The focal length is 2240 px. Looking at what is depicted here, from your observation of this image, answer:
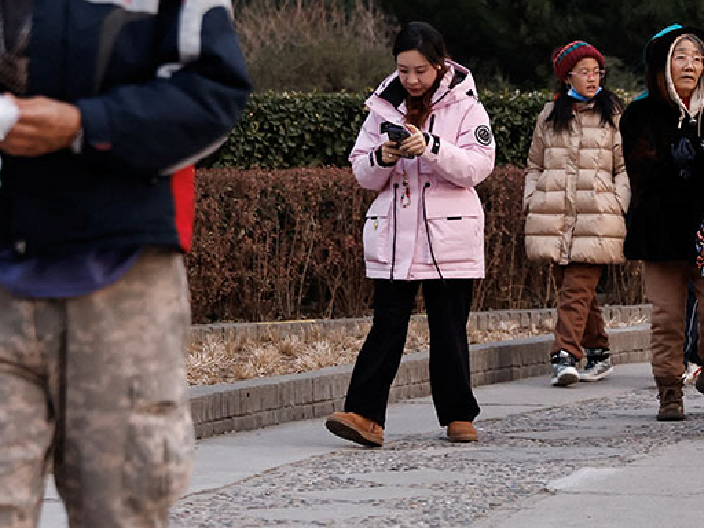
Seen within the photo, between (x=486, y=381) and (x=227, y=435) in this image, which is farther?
(x=486, y=381)

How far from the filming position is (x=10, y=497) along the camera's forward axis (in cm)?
397

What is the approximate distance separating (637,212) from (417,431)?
5.00 ft

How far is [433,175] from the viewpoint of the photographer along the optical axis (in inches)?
391

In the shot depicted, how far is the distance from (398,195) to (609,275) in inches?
289

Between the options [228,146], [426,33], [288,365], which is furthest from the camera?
[228,146]

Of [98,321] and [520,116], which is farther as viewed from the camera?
[520,116]

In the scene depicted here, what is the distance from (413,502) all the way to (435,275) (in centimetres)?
172

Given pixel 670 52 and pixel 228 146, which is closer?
pixel 670 52

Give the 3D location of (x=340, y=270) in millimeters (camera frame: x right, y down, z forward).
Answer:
(-77, 41, 14809)

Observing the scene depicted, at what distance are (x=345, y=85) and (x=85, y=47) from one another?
1932 centimetres

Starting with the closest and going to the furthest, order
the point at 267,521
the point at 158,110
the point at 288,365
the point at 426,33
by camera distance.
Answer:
the point at 158,110, the point at 267,521, the point at 426,33, the point at 288,365

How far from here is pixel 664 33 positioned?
35.9ft

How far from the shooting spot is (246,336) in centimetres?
1307

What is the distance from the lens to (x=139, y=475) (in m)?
4.04

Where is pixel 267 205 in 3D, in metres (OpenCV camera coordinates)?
(-0.54, -0.37, 14.32)

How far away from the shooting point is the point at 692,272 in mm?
10962

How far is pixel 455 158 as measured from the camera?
381 inches

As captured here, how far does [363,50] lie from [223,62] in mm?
20219

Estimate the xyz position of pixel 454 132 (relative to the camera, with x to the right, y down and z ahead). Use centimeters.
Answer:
(45, -57, 976)

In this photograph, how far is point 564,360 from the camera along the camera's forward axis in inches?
500

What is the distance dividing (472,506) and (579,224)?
490 cm

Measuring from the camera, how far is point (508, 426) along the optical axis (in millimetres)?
10751
